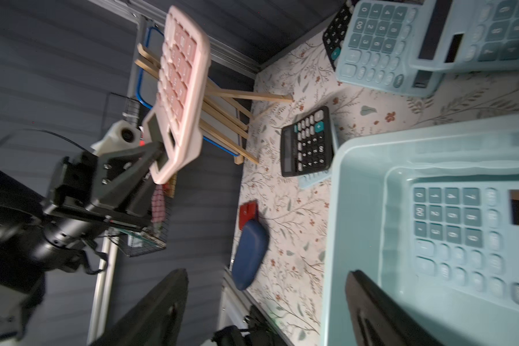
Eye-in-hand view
<question>If the pink calculator at (170, 124) gets picked up only if it is not closer to the camera than the black calculator at (306, 137), does the pink calculator at (170, 124) get picked up?</question>
<answer>no</answer>
<question>Does nudging the blue calculator at (373, 59) on its right side, as the camera sees it, move it farther or closer, relative to the pink calculator at (170, 124)?</question>
<answer>closer</answer>
<question>If a scanner bar swept this photo starting at its right side, which would it pass over sooner, the pink calculator at (170, 124) or the black calculator at (306, 137)?</question>
<answer>the black calculator</answer>
<question>Suppose the blue calculator at (373, 59) moved straight down the image without any sideways drift. Would it end up in the left half of the frame?</question>
<answer>no</answer>
<question>With +z pointing forward from the camera, does the blue calculator at (373, 59) have the lesser z coordinate compared with the pink calculator at (170, 124)?</question>
<answer>no</answer>
